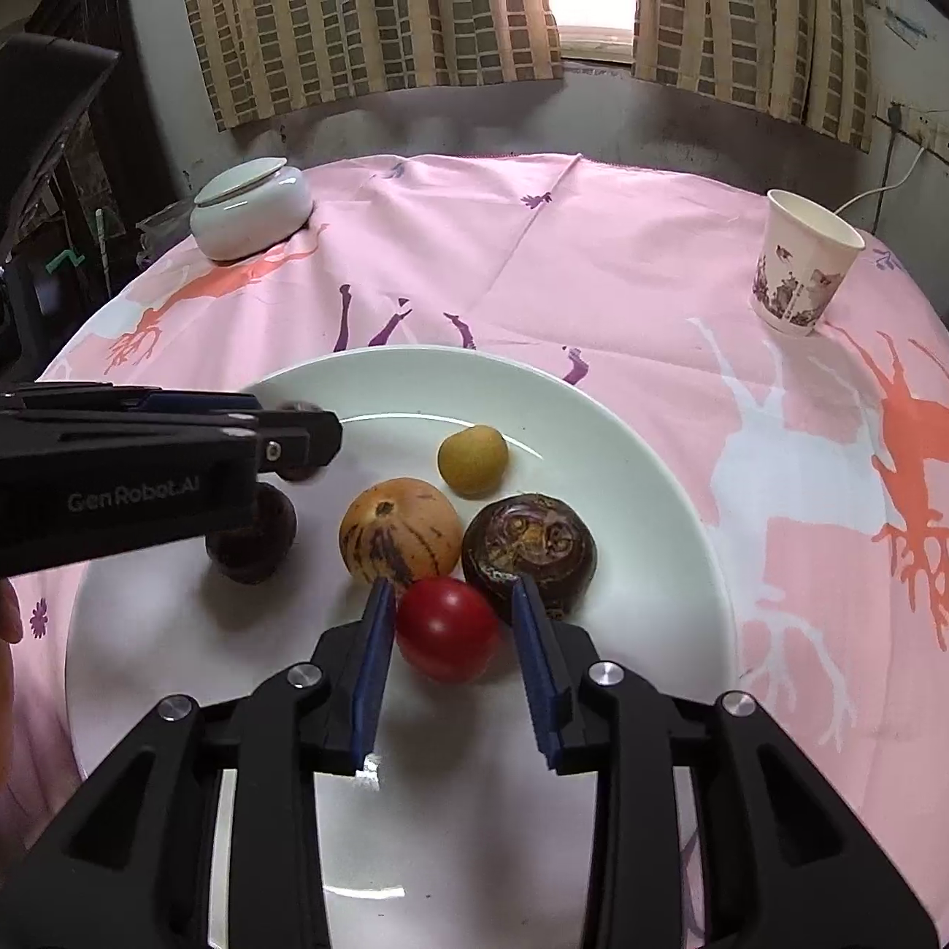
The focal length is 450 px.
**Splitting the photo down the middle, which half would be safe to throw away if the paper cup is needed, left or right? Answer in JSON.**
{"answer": "left"}

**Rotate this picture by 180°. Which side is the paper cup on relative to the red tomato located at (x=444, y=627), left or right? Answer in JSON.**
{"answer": "left"}

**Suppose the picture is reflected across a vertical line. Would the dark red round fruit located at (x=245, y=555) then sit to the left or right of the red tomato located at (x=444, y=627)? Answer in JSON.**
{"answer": "right"}

